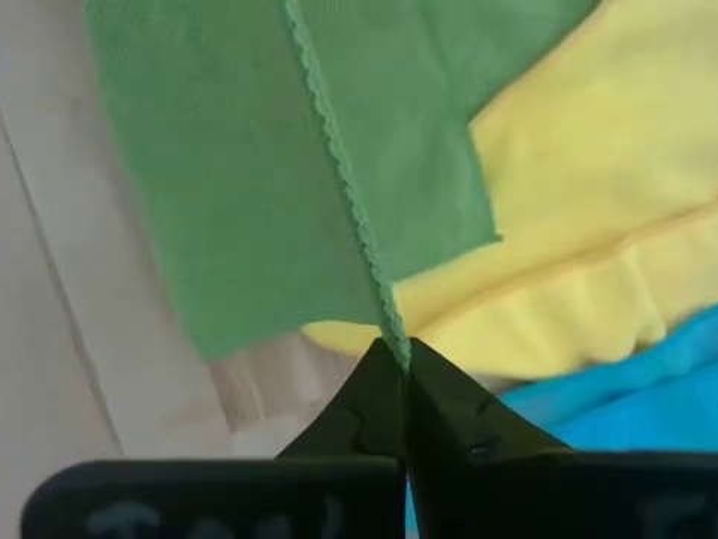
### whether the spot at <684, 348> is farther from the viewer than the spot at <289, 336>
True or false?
true

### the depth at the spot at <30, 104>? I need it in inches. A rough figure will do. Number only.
7

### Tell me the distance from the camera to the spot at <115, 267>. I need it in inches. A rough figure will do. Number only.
8

